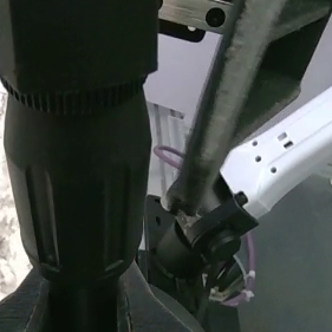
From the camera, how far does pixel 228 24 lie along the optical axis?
0.086 metres

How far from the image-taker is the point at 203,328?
0.516m

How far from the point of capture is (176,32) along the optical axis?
160 mm

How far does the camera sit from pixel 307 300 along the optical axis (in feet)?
2.067

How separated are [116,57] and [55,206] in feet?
0.097

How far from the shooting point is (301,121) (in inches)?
17.72

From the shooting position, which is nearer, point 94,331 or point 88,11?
point 88,11

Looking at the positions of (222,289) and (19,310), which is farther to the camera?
(222,289)

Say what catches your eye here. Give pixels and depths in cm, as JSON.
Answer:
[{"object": "pole", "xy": [77, 191], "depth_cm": 8.0}]

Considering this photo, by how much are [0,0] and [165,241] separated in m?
0.481

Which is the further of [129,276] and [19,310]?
[129,276]

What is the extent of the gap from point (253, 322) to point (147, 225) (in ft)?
0.571

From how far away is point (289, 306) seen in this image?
0.605m

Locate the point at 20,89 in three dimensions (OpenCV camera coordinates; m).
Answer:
(-0.022, -0.012, 0.069)

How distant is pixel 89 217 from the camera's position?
0.084 metres

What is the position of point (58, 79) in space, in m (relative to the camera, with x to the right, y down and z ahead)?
(-0.016, -0.013, 0.068)

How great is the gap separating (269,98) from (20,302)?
0.275ft

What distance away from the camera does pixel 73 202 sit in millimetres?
82
